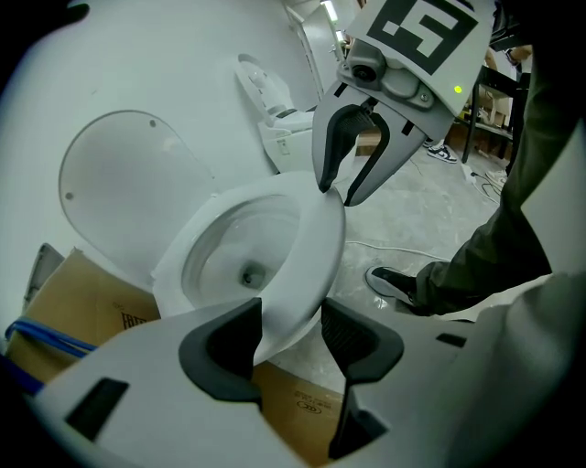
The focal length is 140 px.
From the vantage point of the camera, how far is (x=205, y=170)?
0.385m

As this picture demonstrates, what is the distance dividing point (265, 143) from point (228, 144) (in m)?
0.285

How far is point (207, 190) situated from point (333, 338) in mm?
491

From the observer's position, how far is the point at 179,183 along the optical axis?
12.79 inches

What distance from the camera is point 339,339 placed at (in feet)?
0.215

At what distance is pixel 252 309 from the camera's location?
0.242 ft

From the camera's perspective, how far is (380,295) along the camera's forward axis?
465mm

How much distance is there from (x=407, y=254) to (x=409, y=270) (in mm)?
74

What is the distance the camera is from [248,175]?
2.851ft

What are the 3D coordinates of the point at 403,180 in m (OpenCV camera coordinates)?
(0.772, -0.362, 0.777)

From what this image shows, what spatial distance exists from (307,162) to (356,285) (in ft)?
2.556

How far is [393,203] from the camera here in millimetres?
696

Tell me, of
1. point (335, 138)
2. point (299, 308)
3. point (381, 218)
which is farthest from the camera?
point (381, 218)

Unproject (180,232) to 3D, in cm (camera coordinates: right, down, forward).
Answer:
(-32.0, 0.0, 33.8)

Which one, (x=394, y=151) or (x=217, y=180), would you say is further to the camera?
(x=217, y=180)

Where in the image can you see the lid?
[127,182]

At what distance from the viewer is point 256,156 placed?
0.906 m

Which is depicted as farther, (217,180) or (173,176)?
(217,180)
